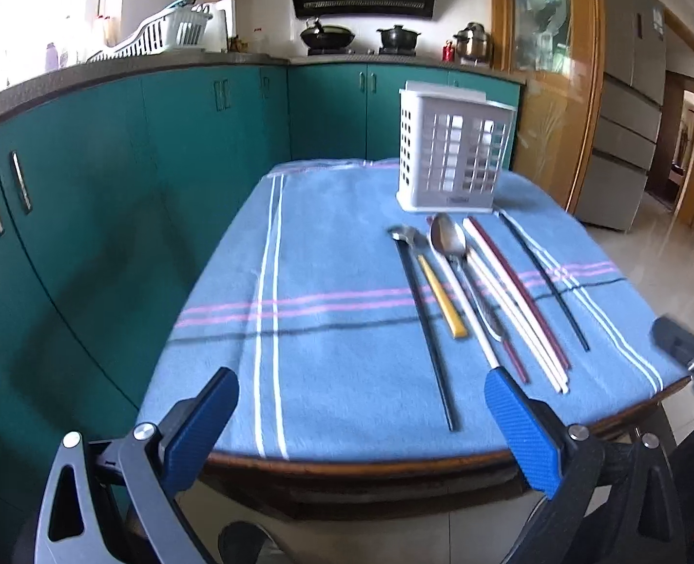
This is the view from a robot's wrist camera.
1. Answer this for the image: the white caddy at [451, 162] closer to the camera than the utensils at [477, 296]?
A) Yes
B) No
B) No
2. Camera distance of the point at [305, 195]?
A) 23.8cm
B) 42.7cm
B) 42.7cm
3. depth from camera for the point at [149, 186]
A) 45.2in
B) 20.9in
B) 20.9in
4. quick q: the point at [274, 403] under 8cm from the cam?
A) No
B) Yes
A) No
